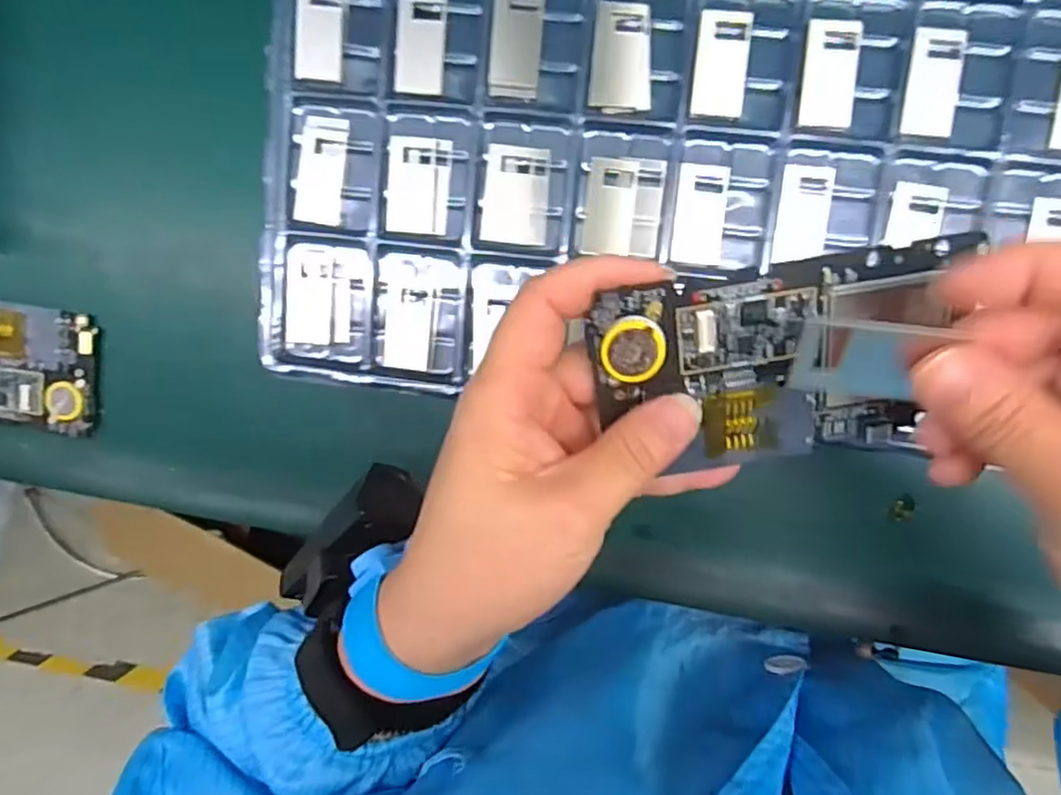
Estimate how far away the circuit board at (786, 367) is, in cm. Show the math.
Opposite edges: (589, 309), (981, 249)
True span ≈ 12.9 cm
Span in the image = sqrt((981 - 589)^2 + (309 - 249)^2) = 397 px
Focal length ≈ 660 px
Distance = focal length * true span / span in the image = 660 * 12.9 / 397 = 21.4 cm
